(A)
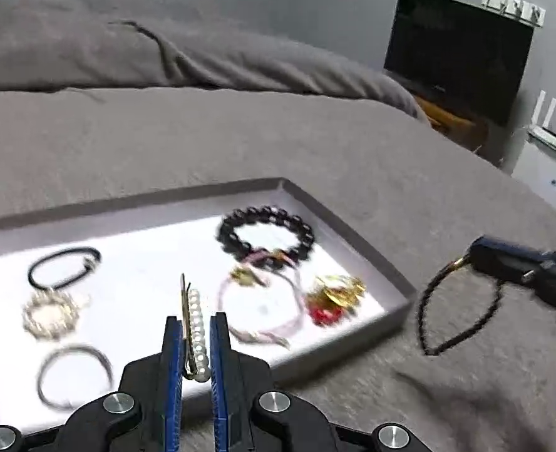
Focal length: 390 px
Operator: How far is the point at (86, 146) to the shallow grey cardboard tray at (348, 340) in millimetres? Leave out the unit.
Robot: 394
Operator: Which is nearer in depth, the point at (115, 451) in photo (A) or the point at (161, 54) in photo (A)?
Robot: point at (115, 451) in photo (A)
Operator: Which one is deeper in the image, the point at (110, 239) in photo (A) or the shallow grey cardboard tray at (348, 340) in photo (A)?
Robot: point at (110, 239) in photo (A)
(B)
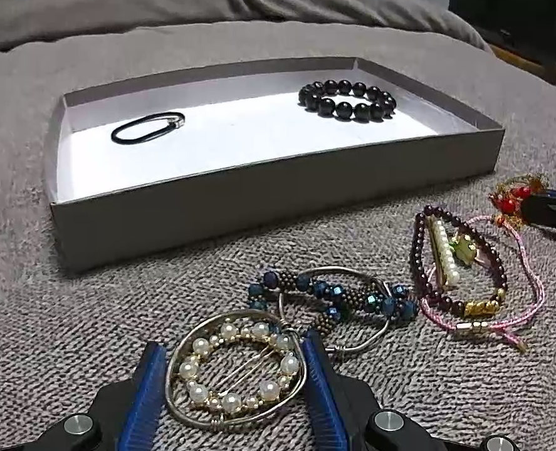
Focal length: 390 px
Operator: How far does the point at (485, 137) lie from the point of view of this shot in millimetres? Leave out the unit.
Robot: 234
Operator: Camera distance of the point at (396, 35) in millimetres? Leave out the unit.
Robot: 758
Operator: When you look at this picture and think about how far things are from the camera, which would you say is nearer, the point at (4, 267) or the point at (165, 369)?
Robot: point at (165, 369)
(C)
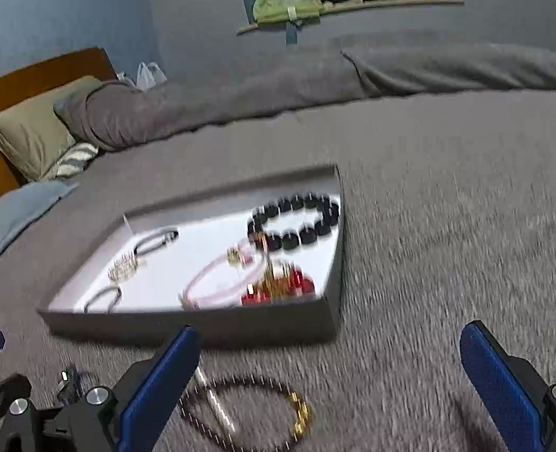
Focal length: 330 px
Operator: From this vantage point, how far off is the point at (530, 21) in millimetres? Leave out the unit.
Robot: 1462
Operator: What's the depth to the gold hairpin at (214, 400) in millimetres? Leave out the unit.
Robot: 159
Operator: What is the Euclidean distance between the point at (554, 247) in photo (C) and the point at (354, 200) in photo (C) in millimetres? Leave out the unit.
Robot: 193
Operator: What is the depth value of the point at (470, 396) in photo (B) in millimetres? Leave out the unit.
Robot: 113
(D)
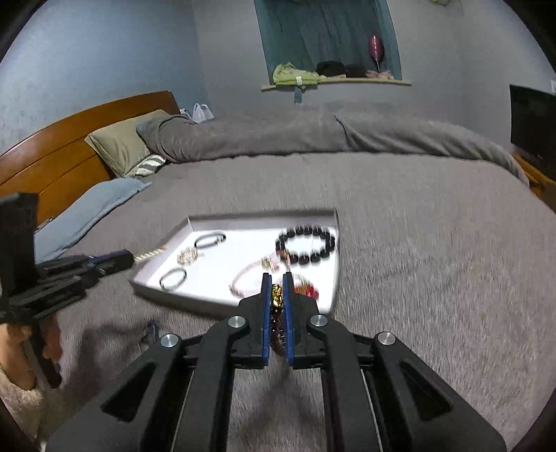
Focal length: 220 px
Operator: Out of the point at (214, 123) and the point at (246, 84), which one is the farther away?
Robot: point at (246, 84)
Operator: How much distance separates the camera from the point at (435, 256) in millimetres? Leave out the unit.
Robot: 235
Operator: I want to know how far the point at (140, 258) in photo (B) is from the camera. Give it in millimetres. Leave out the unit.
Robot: 162
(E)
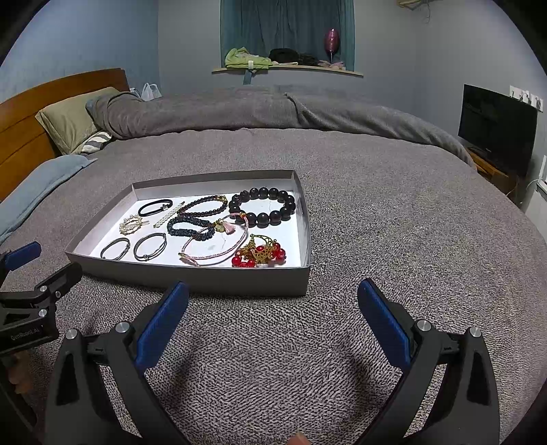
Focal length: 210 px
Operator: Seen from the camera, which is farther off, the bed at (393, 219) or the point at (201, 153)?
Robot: point at (201, 153)
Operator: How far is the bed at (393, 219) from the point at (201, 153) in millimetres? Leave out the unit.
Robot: 472
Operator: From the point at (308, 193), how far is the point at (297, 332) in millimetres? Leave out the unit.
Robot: 216
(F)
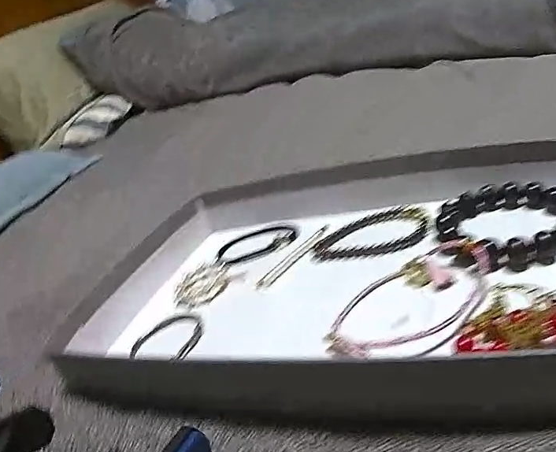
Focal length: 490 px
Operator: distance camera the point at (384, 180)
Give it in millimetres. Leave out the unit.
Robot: 327
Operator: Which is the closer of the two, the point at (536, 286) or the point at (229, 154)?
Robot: point at (536, 286)
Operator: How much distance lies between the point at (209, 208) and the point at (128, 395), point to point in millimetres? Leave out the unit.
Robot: 197
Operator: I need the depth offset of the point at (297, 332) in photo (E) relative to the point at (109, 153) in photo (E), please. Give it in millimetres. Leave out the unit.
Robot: -514
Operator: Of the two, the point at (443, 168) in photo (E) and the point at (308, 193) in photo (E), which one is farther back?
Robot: point at (443, 168) in photo (E)
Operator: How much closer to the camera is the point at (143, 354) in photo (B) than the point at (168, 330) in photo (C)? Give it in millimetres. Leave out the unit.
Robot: 98
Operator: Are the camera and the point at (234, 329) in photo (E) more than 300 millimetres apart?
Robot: Nope
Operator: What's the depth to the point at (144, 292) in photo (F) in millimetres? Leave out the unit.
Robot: 338
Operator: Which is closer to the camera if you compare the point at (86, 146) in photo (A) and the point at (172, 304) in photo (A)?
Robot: point at (172, 304) in photo (A)
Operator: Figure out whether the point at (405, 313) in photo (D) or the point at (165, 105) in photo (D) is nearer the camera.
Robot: point at (405, 313) in photo (D)
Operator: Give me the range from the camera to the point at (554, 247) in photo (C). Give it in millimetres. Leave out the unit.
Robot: 168
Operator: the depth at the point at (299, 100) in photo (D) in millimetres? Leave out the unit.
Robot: 2005
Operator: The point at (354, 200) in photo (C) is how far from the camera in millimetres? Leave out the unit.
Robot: 316
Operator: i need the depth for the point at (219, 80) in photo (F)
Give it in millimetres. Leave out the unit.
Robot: 971
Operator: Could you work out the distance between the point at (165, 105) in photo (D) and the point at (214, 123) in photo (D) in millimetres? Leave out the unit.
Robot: 674
